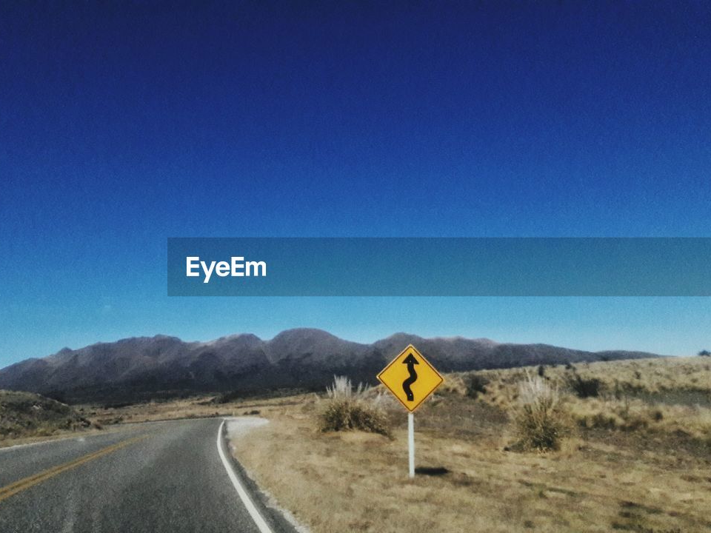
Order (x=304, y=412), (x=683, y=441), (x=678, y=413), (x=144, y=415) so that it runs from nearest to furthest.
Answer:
(x=683, y=441), (x=678, y=413), (x=304, y=412), (x=144, y=415)

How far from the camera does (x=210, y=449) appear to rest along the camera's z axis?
1576cm

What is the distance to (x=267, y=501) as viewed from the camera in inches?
320

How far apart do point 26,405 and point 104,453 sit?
26026mm

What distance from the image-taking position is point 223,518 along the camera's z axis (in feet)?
22.2

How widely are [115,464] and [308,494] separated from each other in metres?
5.76

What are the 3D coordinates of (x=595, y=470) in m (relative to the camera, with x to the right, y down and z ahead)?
(4.94, 4.26, 11.49)

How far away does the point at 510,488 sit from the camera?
923 cm

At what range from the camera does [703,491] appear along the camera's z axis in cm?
958

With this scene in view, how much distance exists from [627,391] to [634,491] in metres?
26.8

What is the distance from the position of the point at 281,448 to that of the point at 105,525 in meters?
8.94

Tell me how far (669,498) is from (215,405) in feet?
228

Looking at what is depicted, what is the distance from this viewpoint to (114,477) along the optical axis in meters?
9.75

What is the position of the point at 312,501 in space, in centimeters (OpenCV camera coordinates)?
(-67, 354, 792)

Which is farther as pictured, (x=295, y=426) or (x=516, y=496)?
(x=295, y=426)

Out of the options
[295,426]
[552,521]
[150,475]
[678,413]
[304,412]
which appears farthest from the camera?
[304,412]

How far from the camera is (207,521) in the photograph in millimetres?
6581

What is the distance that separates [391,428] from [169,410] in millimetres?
54613

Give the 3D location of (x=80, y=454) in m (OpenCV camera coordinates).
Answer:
(-7.41, 5.07, 13.65)

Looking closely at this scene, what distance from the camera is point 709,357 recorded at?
6130 centimetres

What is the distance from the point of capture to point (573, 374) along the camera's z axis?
46083 mm

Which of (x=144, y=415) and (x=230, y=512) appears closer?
(x=230, y=512)

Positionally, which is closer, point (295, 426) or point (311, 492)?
point (311, 492)
